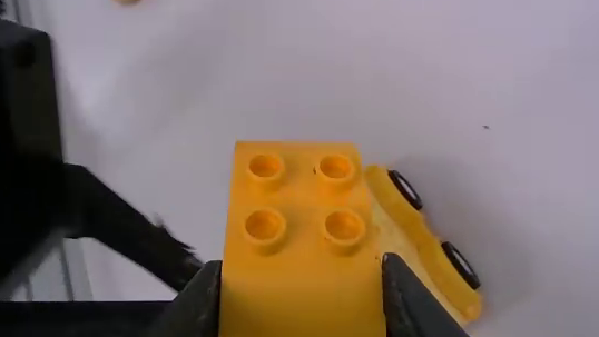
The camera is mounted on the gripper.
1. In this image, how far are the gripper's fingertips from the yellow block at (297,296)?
1.3 centimetres.
